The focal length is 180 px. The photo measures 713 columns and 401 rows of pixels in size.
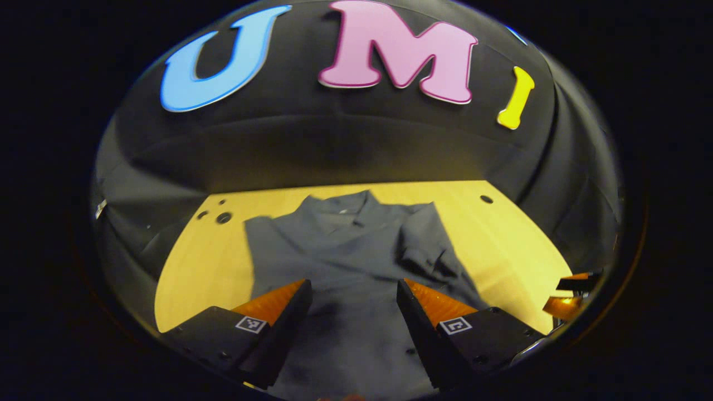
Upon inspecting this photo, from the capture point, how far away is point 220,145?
1.063 feet

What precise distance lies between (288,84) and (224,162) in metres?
0.287

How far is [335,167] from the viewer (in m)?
0.472

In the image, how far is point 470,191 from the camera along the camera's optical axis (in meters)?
0.547

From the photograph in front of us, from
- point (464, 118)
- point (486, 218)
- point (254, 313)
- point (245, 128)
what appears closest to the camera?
point (254, 313)

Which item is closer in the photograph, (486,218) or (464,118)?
(464,118)

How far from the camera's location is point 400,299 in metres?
0.131

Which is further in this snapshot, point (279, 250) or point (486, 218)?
point (486, 218)

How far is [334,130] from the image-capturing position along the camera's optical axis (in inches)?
14.56

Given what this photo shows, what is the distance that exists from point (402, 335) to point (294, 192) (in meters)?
0.478

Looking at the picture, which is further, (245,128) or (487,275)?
(245,128)

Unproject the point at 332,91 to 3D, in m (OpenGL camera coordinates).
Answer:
(-0.048, 0.259, -0.287)

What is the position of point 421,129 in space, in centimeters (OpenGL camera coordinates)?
(16.5, 21.6, -39.3)

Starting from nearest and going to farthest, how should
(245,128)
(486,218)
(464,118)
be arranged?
(245,128)
(464,118)
(486,218)

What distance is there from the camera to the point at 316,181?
1.663 feet

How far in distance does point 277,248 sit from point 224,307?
0.173m

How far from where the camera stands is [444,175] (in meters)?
0.559

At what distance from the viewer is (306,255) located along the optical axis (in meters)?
0.293

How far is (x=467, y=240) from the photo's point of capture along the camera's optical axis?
355 mm

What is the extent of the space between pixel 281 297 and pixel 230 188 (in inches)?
20.48

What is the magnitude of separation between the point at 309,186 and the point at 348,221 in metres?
0.196

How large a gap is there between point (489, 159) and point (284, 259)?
0.723m

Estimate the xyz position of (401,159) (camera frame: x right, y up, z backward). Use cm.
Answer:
(12.7, 14.6, -47.3)
